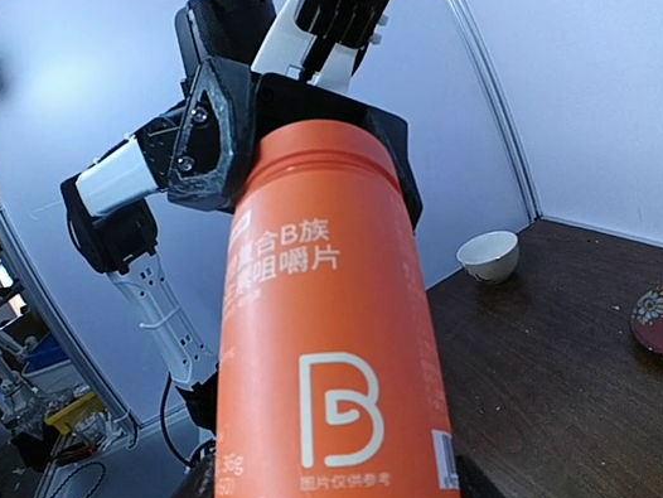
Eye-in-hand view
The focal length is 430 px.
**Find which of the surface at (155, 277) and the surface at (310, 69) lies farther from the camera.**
The surface at (155, 277).

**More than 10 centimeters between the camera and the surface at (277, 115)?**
Yes.

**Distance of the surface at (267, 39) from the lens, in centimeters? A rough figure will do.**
19 centimeters.

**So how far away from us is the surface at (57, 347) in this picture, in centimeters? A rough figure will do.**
85 centimeters.

